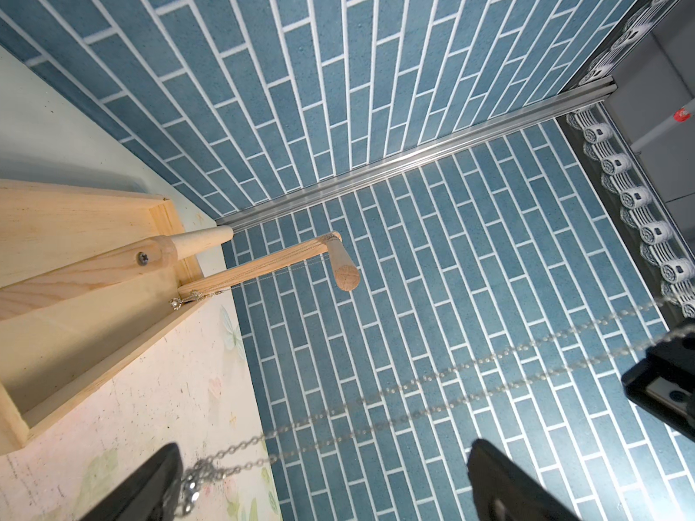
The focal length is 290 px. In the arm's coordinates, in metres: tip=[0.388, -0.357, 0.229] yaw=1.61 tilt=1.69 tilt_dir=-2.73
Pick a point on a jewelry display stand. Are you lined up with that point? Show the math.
Jewelry display stand: at (53, 235)
Going straight down, the gripper lands: left of the picture
Offset right in the picture: about -0.148 m, ignoring height (the point only appears right of the landing spot because of the viewpoint)
Offset up in the picture: about 0.170 m
Picture right, in the arm's axes = (cos(yaw), sin(yaw)) = (cos(1.61), sin(1.61)) = (-0.039, 0.999)
Picture up, in the arm's axes = (-sin(yaw), cos(yaw)) = (-0.999, -0.039)
Move = offset right * picture right + offset up * picture up = -0.148 * (-0.039, 0.999) + 0.170 * (-0.999, -0.039) = (-0.164, -0.154) m
New position = tip + move = (0.388, -0.357) + (-0.164, -0.154) = (0.224, -0.511) m
Distance to move = sqrt((-0.164)^2 + (-0.154)^2) = 0.225 m
Lined up (within 0.02 m)? 0.225 >= 0.02, so no
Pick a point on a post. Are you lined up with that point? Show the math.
Post: at (279, 262)
Going straight down, the gripper lands: left of the picture
Offset right in the picture: about -0.066 m, ignoring height (the point only appears right of the landing spot because of the viewpoint)
Offset up in the picture: about 0.310 m
Picture right, in the arm's axes = (cos(yaw), sin(yaw)) = (cos(1.61), sin(1.61)) = (-0.039, 0.999)
Picture up, in the arm's axes = (-sin(yaw), cos(yaw)) = (-0.999, -0.039)
Move = offset right * picture right + offset up * picture up = -0.066 * (-0.039, 0.999) + 0.310 * (-0.999, -0.039) = (-0.307, -0.078) m
New position = tip + move = (0.388, -0.357) + (-0.307, -0.078) = (0.081, -0.435) m
Distance to move = sqrt((-0.307)^2 + (-0.078)^2) = 0.317 m
Lined up (within 0.02 m)? 0.317 >= 0.02, so no
